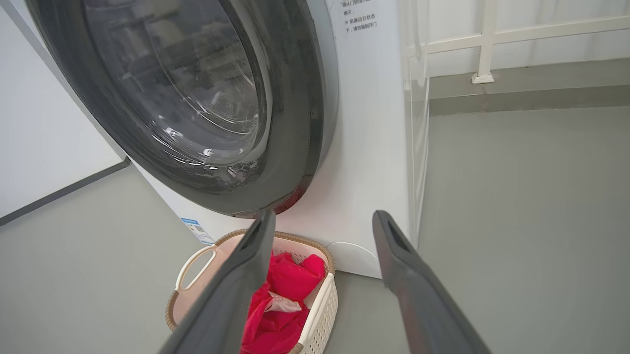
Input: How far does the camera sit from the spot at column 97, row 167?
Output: That's 1572 millimetres.
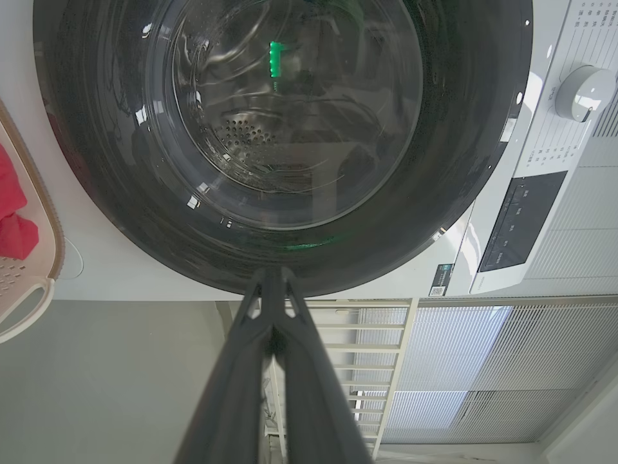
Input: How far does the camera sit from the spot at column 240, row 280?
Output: That's 432 millimetres.
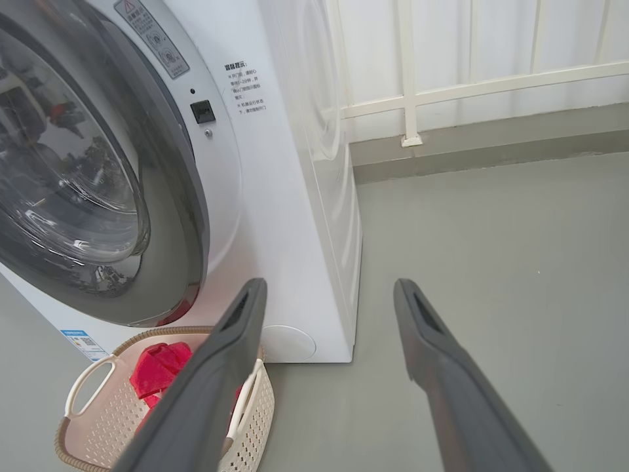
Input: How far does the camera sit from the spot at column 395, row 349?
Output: That's 596 millimetres.
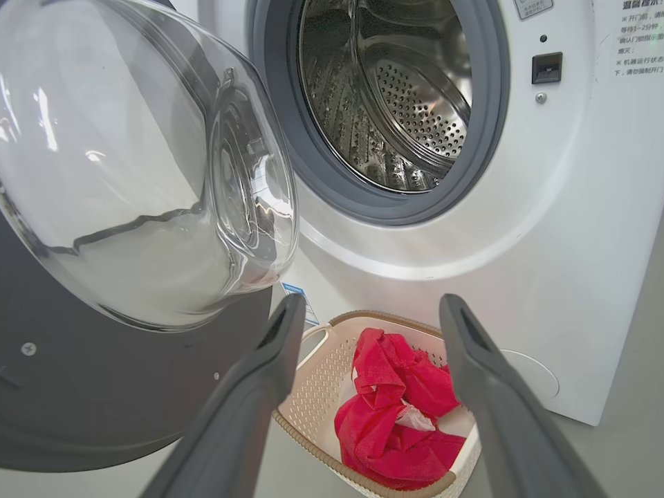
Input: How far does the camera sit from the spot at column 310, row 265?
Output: That's 621 millimetres.
